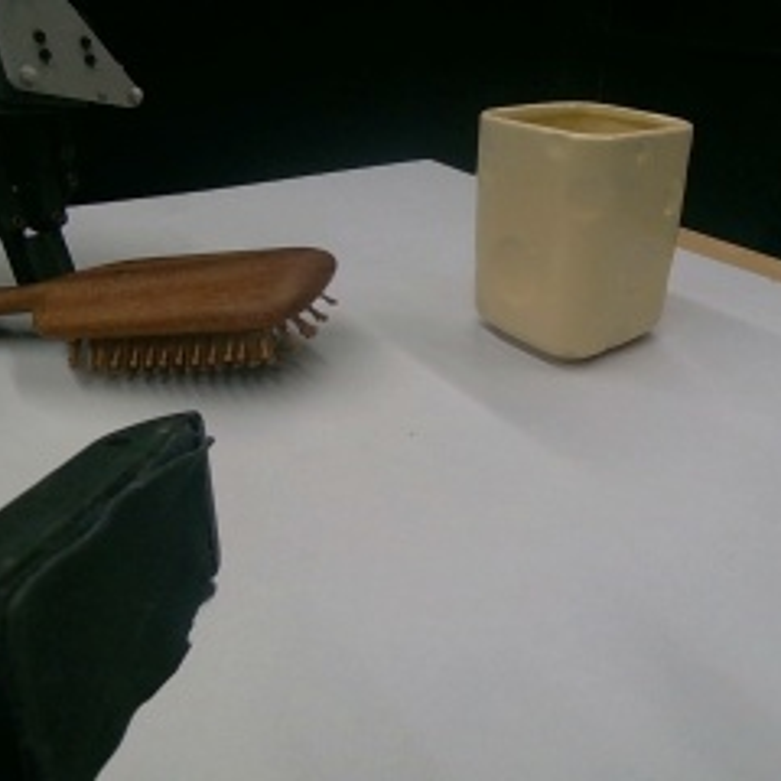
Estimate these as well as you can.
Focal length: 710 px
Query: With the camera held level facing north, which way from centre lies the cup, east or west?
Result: east
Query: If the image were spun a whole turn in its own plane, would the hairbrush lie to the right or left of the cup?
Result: left
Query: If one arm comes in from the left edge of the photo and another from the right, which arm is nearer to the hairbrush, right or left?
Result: left
